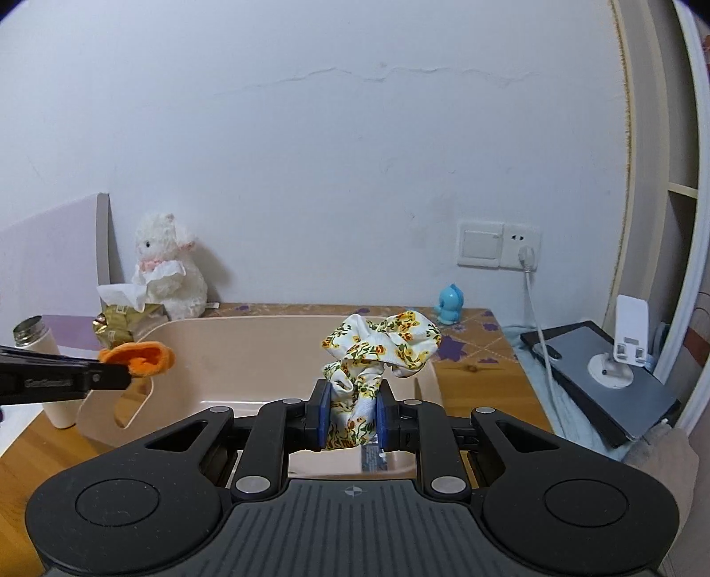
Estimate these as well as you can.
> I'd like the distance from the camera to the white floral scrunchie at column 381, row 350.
14.1 cm, roughly.
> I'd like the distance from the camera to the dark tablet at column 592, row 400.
41.5 cm, roughly.
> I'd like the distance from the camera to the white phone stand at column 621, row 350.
39.3 cm, roughly.
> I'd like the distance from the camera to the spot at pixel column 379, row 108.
50.5 cm, roughly.
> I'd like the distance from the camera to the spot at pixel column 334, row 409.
12.5 cm, roughly.
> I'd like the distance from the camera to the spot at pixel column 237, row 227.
61.9 cm, roughly.
